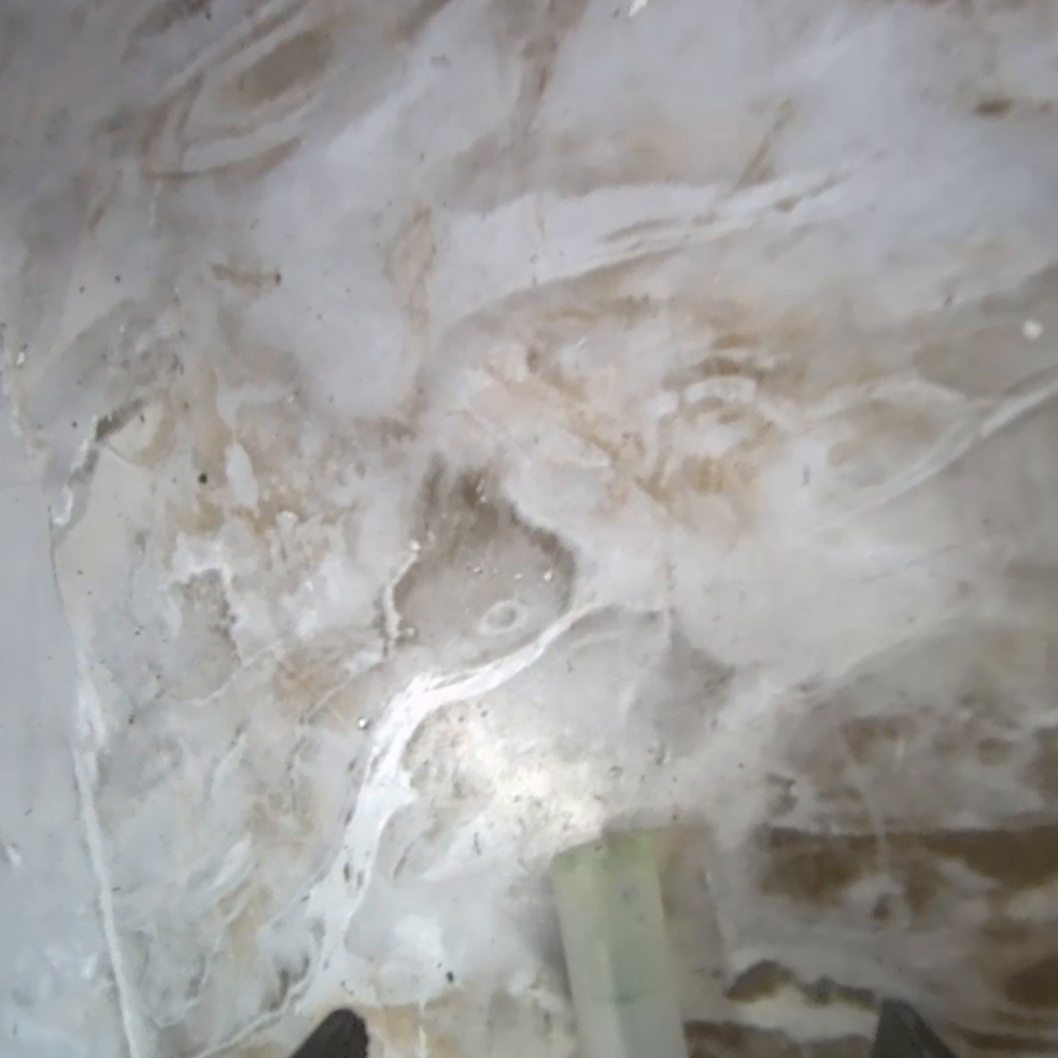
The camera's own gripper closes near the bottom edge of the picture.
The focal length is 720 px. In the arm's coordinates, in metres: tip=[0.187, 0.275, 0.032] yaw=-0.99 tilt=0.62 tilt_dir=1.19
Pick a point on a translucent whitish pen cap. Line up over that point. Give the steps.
Translucent whitish pen cap: pixel (609, 891)
Where the gripper would land: (668, 991)
Offset right in the picture: about -0.009 m
Offset up in the picture: about 0.013 m
Picture right, in the arm's axes = (cos(yaw), sin(yaw)) = (cos(-0.99), sin(-0.99)) = (0.549, -0.836)
Picture up, in the arm's axes = (-sin(yaw), cos(yaw)) = (0.836, 0.549)
Move = offset right * picture right + offset up * picture up = -0.009 * (0.549, -0.836) + 0.013 * (0.836, 0.549) = (0.006, 0.015) m
Target = tip + move = (0.187, 0.275) + (0.006, 0.015) = (0.193, 0.290) m
Distance to move = sqrt(0.006^2 + 0.015^2) = 0.016 m
Lined up before moving (within 0.02 m)? 0.016 < 0.02, so yes
